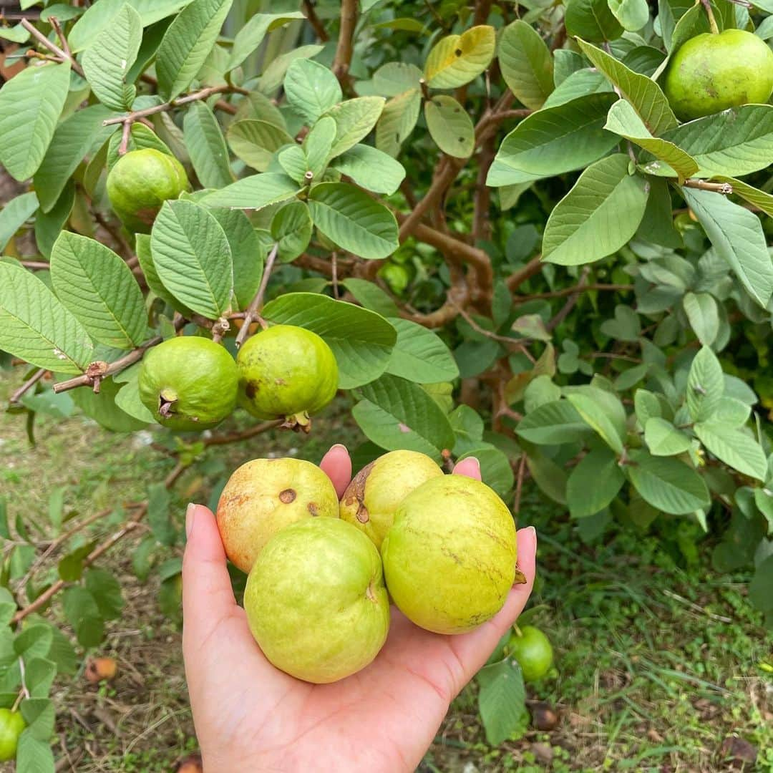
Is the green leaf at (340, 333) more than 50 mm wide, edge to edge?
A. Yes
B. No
B
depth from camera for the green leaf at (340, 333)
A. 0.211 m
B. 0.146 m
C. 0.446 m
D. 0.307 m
C
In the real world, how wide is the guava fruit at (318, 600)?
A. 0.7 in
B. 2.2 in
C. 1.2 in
B
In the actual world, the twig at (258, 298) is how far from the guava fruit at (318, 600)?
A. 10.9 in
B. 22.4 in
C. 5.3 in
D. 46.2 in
C
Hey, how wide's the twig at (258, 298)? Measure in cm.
0.4 cm.
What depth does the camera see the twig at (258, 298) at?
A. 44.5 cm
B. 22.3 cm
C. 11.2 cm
A
